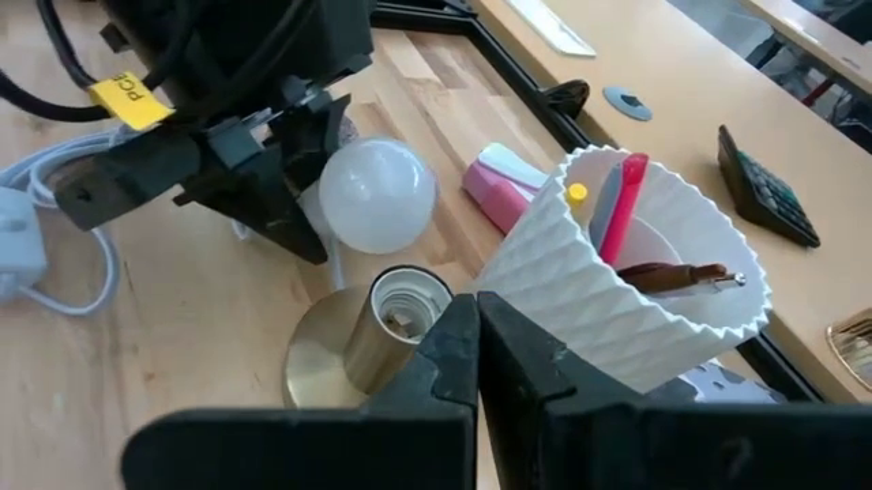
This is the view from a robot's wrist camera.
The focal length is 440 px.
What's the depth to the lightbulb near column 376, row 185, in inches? Its depth is about 7.9 in.
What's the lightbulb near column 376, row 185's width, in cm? 5.5 cm wide.
